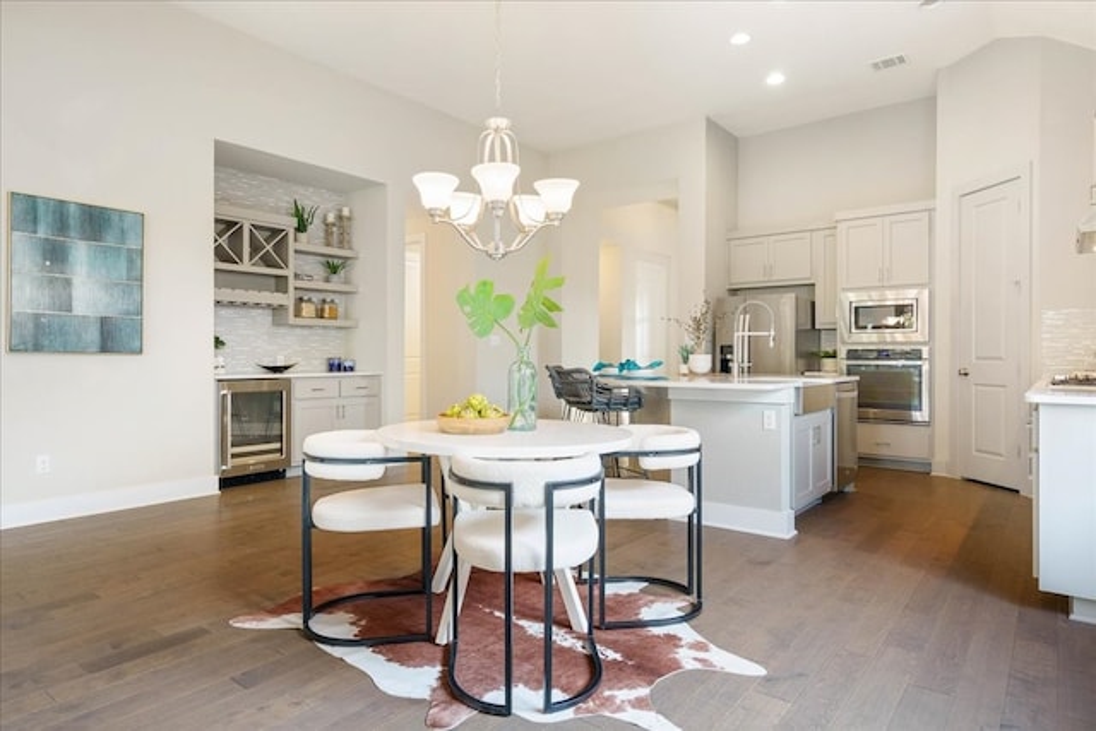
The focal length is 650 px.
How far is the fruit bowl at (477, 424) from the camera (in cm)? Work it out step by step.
Endpoints: (437, 425), (508, 424)
Physical span ~ 27.3 cm
Span in the image = sqrt((508 - 437)**2 + (425 - 424)**2) = 71 px
Depth = focal length * physical span / span in the image = 650 * 27.3 / 71 = 249.9 cm
